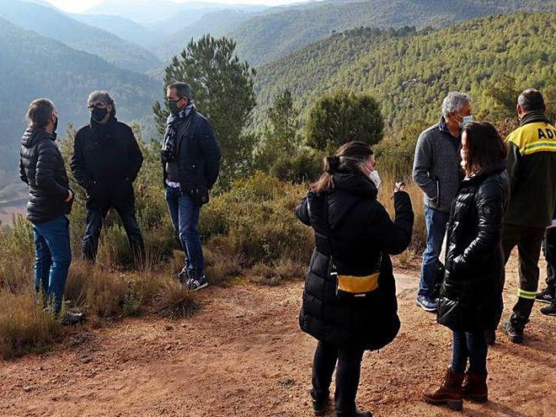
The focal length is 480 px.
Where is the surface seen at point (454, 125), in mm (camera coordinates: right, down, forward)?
(1412, -667, 3811)

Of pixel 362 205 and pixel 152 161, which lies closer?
pixel 362 205

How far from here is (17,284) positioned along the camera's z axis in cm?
463

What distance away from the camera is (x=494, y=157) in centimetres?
265

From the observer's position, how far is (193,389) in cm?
319

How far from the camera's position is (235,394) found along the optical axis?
3.12 metres

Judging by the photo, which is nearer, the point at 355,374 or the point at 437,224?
the point at 355,374

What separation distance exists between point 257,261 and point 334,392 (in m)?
2.78

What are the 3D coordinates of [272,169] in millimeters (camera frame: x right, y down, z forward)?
(-179, -1288, 15996)

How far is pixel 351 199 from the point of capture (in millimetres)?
2387

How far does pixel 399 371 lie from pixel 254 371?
1023 millimetres

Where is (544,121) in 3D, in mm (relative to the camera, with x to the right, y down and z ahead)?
(1937, -631, 3443)

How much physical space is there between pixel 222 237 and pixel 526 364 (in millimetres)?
3551

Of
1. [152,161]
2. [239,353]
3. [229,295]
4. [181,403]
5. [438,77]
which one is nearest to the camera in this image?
[181,403]

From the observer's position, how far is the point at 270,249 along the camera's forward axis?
224 inches

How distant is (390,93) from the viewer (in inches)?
2617

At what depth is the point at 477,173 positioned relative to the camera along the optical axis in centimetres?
265

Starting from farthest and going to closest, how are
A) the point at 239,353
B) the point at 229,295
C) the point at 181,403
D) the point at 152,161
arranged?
the point at 152,161
the point at 229,295
the point at 239,353
the point at 181,403

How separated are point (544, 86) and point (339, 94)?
21.6 meters

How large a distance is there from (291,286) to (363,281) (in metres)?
2.62

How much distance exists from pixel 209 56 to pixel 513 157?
2130cm

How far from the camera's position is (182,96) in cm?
462

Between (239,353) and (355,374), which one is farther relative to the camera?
(239,353)
